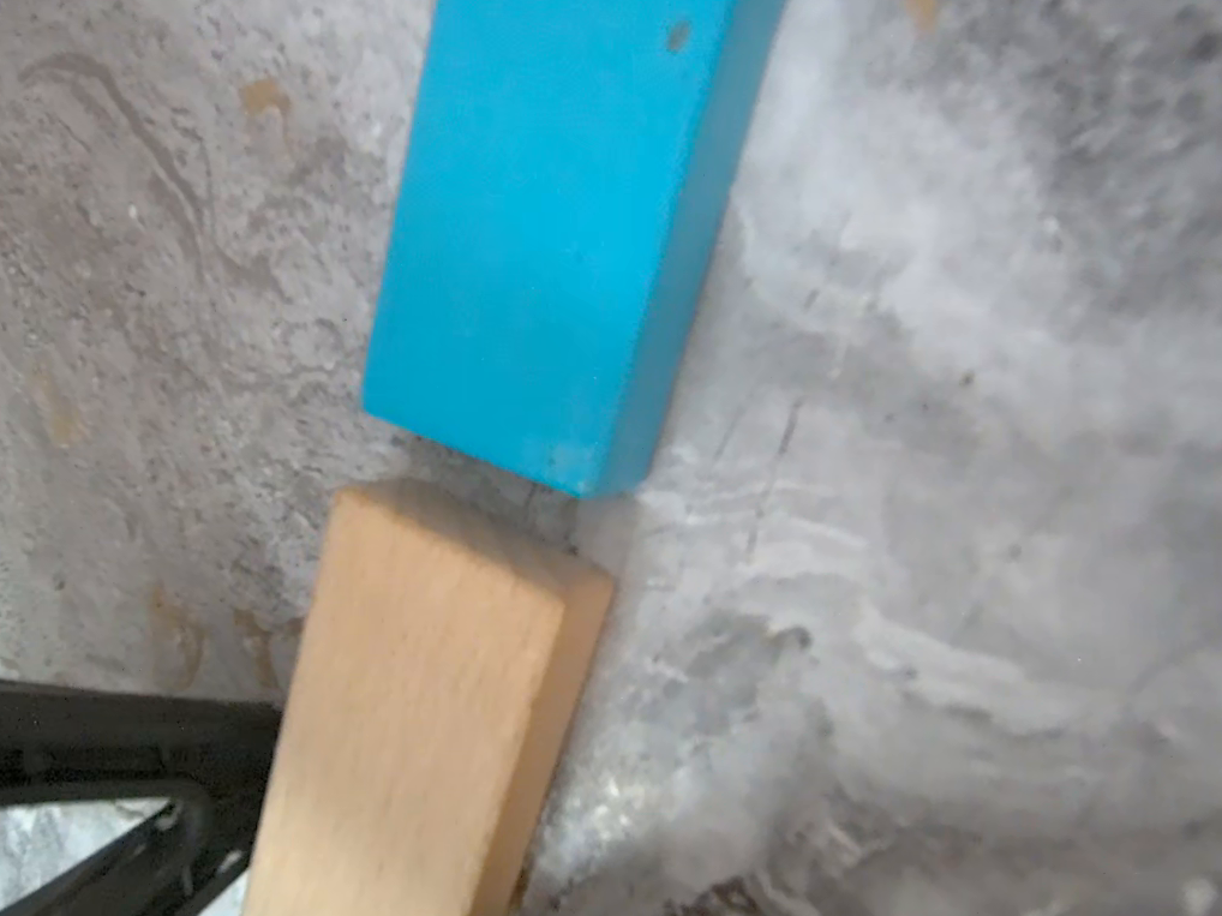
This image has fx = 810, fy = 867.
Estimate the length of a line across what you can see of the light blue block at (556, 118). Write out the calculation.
True size ≈ 3.0 cm
Opposite edges: (422, 80), (733, 170)
Size in pixels = √((733 − 422)² + (170 − 80)²) = 324 px
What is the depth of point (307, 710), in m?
0.090
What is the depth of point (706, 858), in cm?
8.7
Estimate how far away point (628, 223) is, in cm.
7.0
